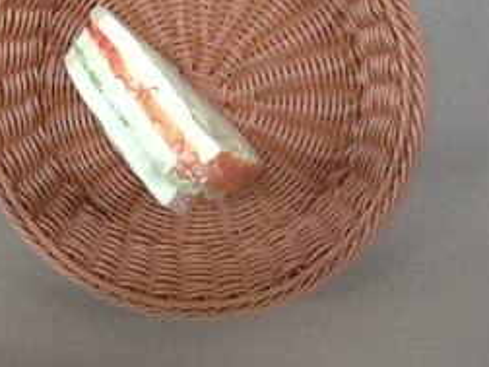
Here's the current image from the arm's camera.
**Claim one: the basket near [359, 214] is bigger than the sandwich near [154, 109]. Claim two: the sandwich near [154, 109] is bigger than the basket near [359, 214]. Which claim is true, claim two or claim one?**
claim one

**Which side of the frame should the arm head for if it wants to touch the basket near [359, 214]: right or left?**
right

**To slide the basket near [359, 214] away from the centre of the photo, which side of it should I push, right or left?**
left

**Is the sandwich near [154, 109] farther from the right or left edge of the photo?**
right

